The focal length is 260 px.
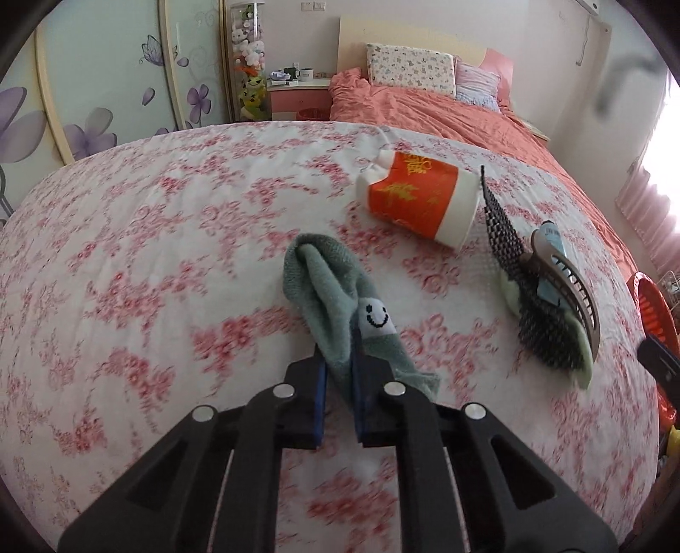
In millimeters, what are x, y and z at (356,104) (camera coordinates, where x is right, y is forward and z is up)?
(88, 1065, 838)

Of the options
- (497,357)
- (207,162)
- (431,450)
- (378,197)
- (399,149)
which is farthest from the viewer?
(399,149)

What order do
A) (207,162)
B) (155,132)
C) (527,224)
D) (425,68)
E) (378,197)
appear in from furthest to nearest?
1. (425,68)
2. (155,132)
3. (207,162)
4. (527,224)
5. (378,197)

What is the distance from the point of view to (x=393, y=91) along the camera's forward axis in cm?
129.2

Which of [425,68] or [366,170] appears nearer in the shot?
[366,170]

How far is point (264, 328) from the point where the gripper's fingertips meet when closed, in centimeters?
3.9

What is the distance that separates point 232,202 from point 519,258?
219mm

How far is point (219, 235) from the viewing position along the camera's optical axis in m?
0.17

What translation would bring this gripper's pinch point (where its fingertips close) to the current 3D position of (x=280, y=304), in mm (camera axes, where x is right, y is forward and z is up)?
(-31, 10, 20)

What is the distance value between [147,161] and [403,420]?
1.210ft

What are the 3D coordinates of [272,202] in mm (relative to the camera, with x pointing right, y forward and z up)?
(-51, 191, 58)

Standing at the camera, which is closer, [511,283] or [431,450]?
[431,450]

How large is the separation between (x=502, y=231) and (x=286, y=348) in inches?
6.16

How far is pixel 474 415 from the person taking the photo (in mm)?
63

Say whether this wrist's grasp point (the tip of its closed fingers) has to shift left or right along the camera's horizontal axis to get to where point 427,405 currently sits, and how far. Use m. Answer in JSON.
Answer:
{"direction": "right", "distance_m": 0.027}

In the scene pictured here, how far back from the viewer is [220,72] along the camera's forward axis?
1347 mm

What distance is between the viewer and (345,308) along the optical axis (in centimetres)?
11.4

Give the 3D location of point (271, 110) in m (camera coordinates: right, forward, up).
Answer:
(-0.494, 1.597, 1.231)

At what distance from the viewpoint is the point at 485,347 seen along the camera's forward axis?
0.13m

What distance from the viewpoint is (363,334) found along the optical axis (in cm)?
11.9

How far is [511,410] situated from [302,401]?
118 mm

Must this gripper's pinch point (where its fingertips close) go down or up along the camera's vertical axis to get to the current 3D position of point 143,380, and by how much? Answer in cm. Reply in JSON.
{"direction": "down", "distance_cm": 2.1}

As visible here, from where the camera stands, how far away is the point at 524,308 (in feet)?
0.42

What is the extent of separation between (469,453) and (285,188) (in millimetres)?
209

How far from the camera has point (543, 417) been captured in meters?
0.10

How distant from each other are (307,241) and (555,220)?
290 millimetres

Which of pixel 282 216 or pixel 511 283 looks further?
pixel 282 216
